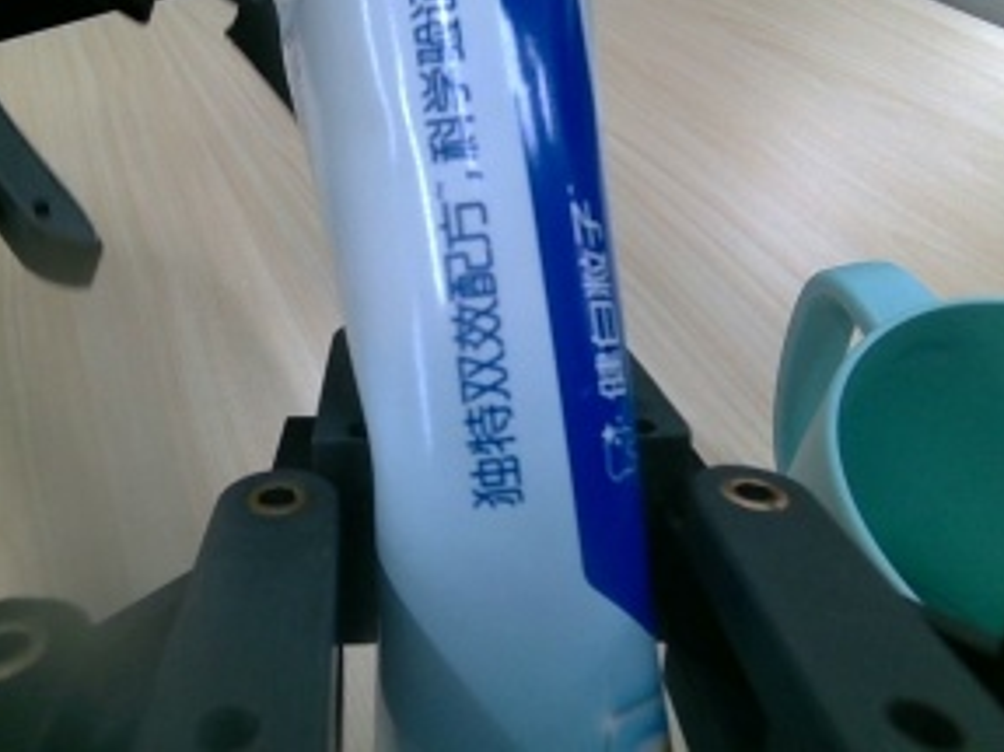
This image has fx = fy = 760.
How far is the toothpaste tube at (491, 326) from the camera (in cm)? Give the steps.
Actual span ≈ 2.5 cm
Opposite edges: (350, 341), (618, 313)
Span in pixels = √((618 − 350)² + (341 − 313)²) = 269 px
Distance from the camera = focal length × actual span / span in pixels = 760 × 2.5 / 269 = 7.1 cm
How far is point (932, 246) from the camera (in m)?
0.298
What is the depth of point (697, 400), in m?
0.256
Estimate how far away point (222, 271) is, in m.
0.328
